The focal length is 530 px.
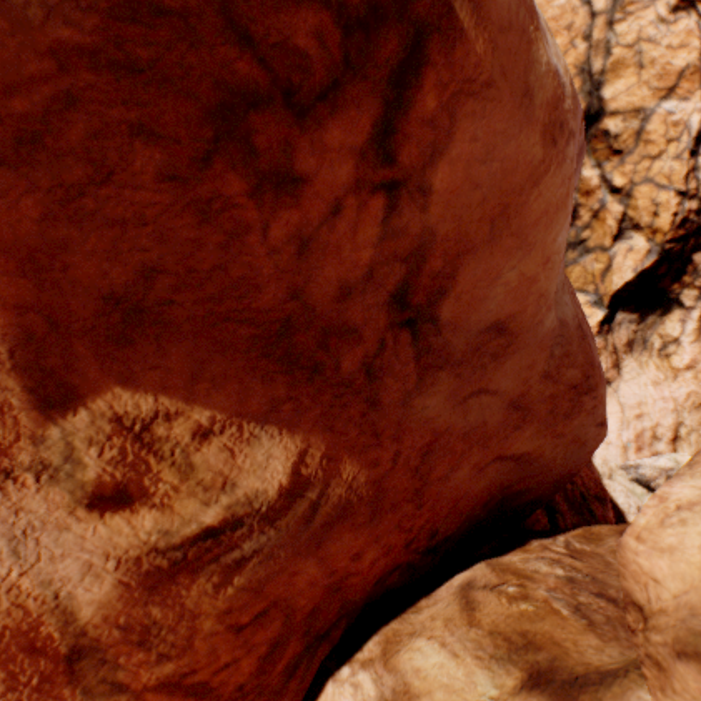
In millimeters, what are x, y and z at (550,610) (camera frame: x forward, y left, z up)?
(5627, -2137, -2738)

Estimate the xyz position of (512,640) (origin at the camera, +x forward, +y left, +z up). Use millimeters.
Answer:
(5527, -1687, -2971)

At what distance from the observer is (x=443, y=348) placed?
18.5ft

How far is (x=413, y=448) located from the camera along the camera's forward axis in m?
5.72

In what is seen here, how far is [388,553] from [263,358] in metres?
3.14

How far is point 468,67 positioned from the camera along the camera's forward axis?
387cm

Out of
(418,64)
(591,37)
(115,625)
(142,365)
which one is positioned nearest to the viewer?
(418,64)

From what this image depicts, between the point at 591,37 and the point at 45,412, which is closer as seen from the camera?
the point at 45,412

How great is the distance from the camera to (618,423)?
21.7 metres

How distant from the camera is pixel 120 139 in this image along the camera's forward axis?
316 cm

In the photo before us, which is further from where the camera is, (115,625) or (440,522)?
(440,522)

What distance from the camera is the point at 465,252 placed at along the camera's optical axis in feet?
16.7

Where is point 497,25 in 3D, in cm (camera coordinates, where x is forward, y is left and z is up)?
(399, -116, 257)

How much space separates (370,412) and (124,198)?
2850mm

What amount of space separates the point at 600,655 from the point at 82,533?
184 inches

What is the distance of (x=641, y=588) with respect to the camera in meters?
3.52

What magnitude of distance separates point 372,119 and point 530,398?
4817mm

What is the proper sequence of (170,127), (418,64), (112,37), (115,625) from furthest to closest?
(115,625) → (418,64) → (170,127) → (112,37)

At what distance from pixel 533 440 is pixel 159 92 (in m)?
6.55

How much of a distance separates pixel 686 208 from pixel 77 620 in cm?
2385

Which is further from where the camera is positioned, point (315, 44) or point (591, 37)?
point (591, 37)

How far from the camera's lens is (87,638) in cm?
436

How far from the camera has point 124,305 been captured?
3878 mm
